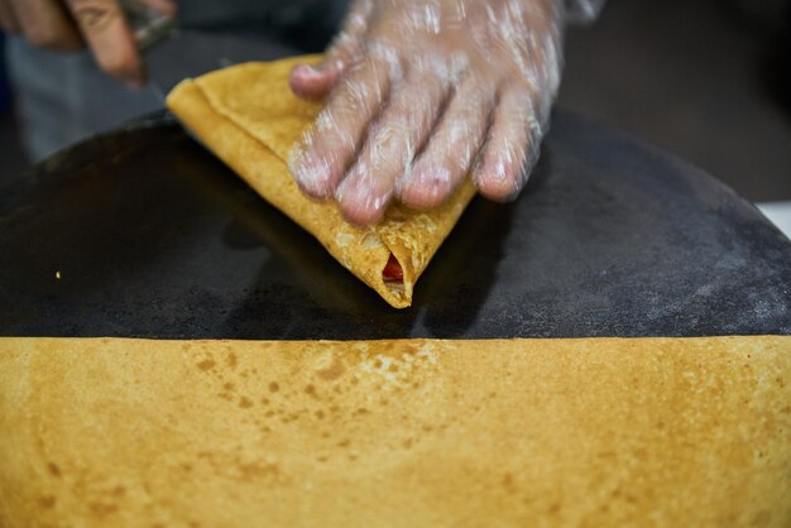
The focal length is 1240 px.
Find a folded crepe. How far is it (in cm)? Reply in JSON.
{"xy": [263, 153], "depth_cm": 57.5}
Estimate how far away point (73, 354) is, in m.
0.49
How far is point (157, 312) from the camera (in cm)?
51.9
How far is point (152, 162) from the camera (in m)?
0.61
